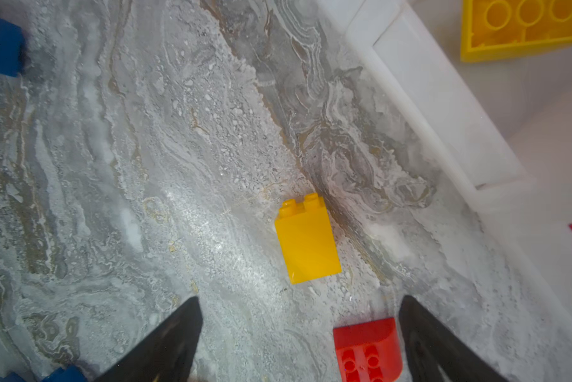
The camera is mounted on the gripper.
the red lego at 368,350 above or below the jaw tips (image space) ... below
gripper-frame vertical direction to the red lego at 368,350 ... down
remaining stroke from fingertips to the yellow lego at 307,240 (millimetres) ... 38
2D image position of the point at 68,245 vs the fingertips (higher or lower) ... higher
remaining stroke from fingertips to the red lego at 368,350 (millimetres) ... 23
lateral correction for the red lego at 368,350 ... right
